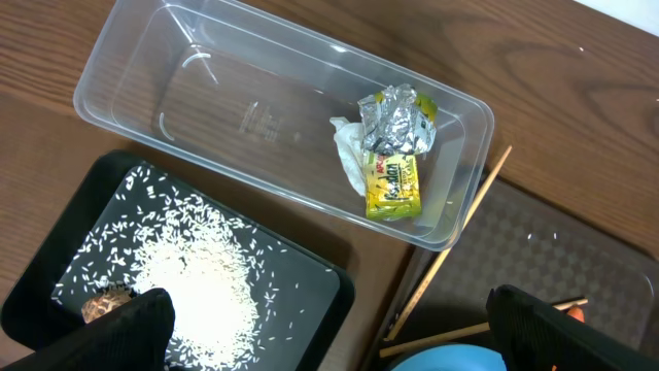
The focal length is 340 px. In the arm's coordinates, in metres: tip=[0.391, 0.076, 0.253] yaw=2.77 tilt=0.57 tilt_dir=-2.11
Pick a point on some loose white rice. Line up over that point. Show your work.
Loose white rice: pixel (196, 278)
Spot straight below the gripper: (303, 245)
Gap right in the image ≈ -0.108 m
Gap up in the image ≈ -0.035 m
Image right, in the arm's axes = (cos(yaw), sin(yaw)) = (cos(2.77), sin(2.77)) = (-0.932, 0.363)
Image up, in the arm's axes = (-sin(yaw), cos(yaw)) = (-0.363, -0.932)
Move = gap right × image right + gap up × image up = -0.108 × (-0.932, 0.363) + (-0.035) × (-0.363, -0.932) = (0.113, -0.007) m
Target = tip + move = (0.391, 0.076) + (0.113, -0.007) = (0.504, 0.069) m
Length of the move = √(0.113² + (-0.007)²) = 0.113 m
Already lined up (within 0.02 m)? 0.113 ≥ 0.02, so no
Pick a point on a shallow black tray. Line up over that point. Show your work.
Shallow black tray: pixel (308, 289)
Spot straight below the gripper: (303, 245)
Gap right in the image ≈ 0.006 m
Gap up in the image ≈ -0.045 m
Image right, in the arm's axes = (cos(yaw), sin(yaw)) = (cos(2.77), sin(2.77)) = (-0.932, 0.363)
Image up, in the arm's axes = (-sin(yaw), cos(yaw)) = (-0.363, -0.932)
Move = gap right × image right + gap up × image up = 0.006 × (-0.932, 0.363) + (-0.045) × (-0.363, -0.932) = (0.011, 0.044) m
Target = tip + move = (0.391, 0.076) + (0.011, 0.044) = (0.402, 0.120) m
Length of the move = √(0.011² + 0.044²) = 0.045 m
Already lined up (within 0.02 m)? 0.045 ≥ 0.02, so no
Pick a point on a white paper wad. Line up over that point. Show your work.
White paper wad: pixel (350, 155)
Spot straight below the gripper: (303, 245)
Gap right in the image ≈ 0.045 m
Gap up in the image ≈ 0.092 m
Image right, in the arm's axes = (cos(yaw), sin(yaw)) = (cos(2.77), sin(2.77)) = (-0.932, 0.363)
Image up, in the arm's axes = (-sin(yaw), cos(yaw)) = (-0.363, -0.932)
Move = gap right × image right + gap up × image up = 0.045 × (-0.932, 0.363) + 0.092 × (-0.363, -0.932) = (-0.075, -0.069) m
Target = tip + move = (0.391, 0.076) + (-0.075, -0.069) = (0.316, 0.007) m
Length of the move = √((-0.075)² + (-0.069)²) = 0.102 m
Already lined up (within 0.02 m)? 0.102 ≥ 0.02, so no
